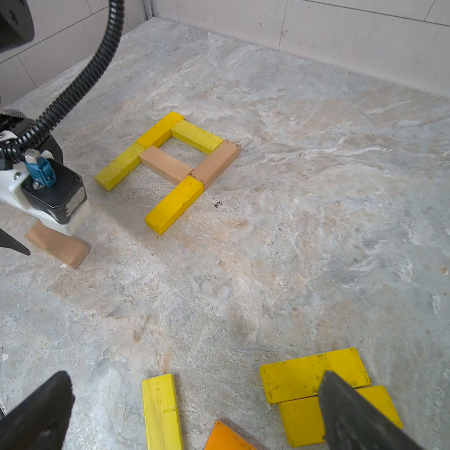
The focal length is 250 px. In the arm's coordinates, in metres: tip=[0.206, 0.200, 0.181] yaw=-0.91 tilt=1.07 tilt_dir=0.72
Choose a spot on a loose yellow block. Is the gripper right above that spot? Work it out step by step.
Loose yellow block: at (161, 409)
Going straight down, the gripper lands at: (209, 407)
Gap right in the image ≈ -0.042 m
Gap up in the image ≈ -0.002 m
Image right, in the arm's axes = (cos(yaw), sin(yaw)) = (cos(-0.91), sin(-0.91)) = (0.614, -0.790)
Image up, in the arm's axes = (-sin(yaw), cos(yaw)) = (0.790, 0.614)
Move = gap right × image right + gap up × image up = -0.042 × (0.614, -0.790) + (-0.002) × (0.790, 0.614) = (-0.027, 0.032) m
Goal = tip + move = (0.206, 0.200) + (-0.027, 0.032) = (0.179, 0.232) m
Length of the move = √((-0.027)² + 0.032²) = 0.042 m
Lined up (within 0.02 m)? 0.042 ≥ 0.02, so no
